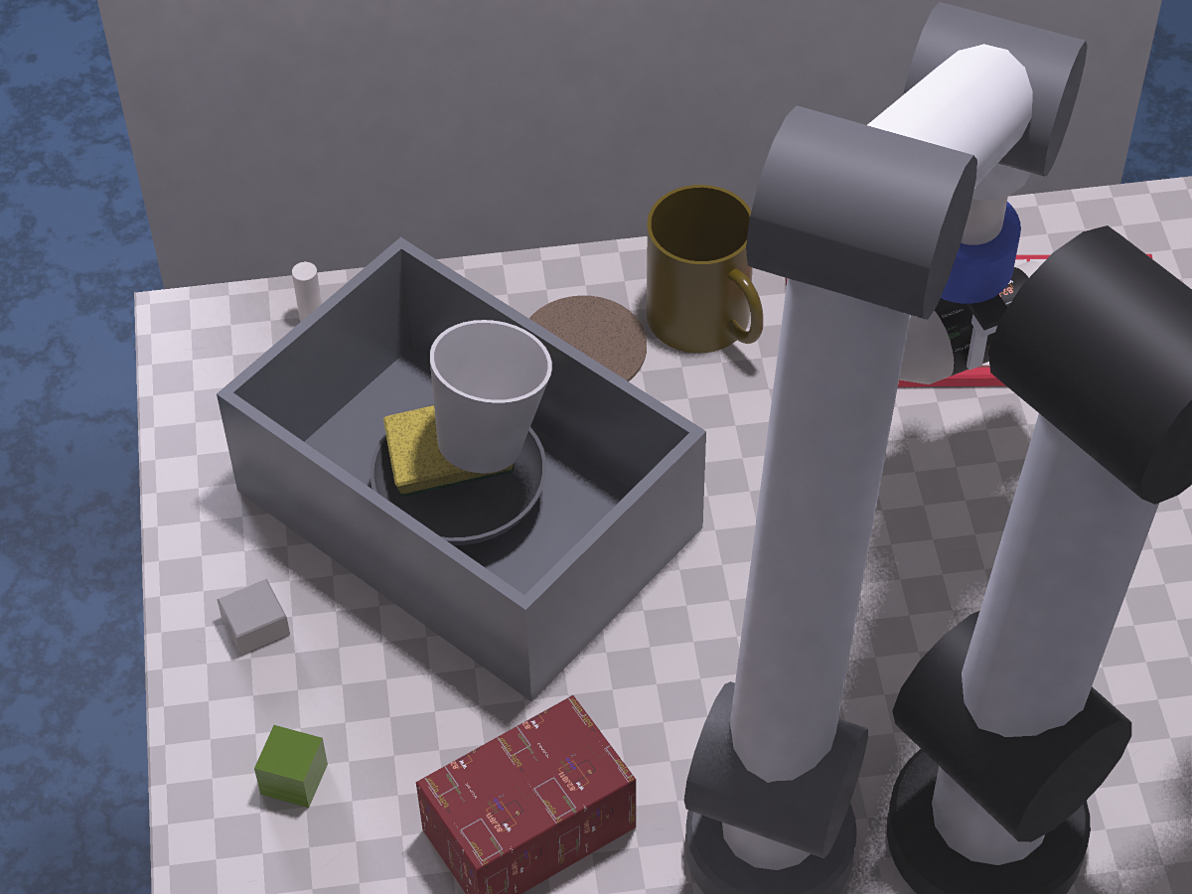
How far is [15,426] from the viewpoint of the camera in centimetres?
308.6

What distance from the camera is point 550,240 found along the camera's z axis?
2415mm

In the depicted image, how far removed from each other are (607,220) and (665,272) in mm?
497

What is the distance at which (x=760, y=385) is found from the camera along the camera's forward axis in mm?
1954

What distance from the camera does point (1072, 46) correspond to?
5.032 feet

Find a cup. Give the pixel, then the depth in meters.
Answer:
(486, 373), 1.821 meters

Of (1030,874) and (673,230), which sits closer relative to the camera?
(1030,874)

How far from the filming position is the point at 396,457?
1.844 metres

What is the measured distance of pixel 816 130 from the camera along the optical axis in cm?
125.8

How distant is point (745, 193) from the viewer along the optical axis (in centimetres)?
239.9

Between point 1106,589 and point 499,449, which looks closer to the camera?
point 1106,589

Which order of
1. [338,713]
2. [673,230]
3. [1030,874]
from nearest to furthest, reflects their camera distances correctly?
[1030,874] → [338,713] → [673,230]

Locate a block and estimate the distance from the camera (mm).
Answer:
(291, 766), 1707 mm

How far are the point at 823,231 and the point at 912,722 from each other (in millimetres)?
450

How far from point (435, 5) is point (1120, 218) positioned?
2.034 feet

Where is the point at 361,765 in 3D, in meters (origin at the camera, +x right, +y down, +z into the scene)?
(-0.167, 0.227, 1.749)

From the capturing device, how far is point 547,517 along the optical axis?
73.83 inches

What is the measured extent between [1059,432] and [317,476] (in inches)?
24.76

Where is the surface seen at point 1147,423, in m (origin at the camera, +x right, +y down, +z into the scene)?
(0.285, -0.012, 1.269)
